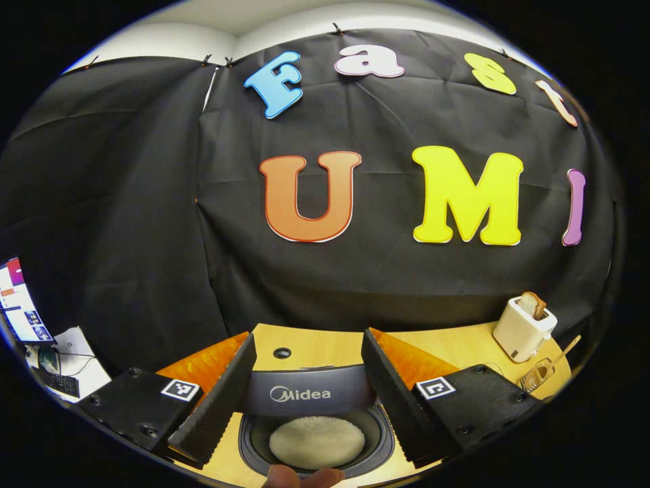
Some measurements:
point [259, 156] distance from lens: 25 inches
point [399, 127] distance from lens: 19 inches
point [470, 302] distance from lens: 21 inches
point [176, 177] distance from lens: 24 inches
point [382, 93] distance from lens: 18 inches
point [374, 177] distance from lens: 22 inches
